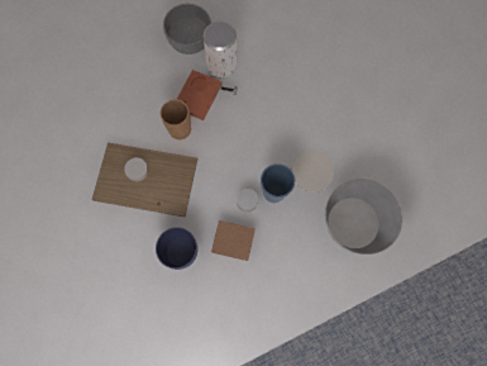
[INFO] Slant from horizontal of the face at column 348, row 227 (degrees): 0
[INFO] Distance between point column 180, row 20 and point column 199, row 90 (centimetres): 17.8
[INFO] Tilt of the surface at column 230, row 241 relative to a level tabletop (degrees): 0
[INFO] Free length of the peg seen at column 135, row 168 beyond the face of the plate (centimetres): 1.7
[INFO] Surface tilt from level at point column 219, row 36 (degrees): 0
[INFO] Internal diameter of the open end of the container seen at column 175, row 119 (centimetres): 5.1
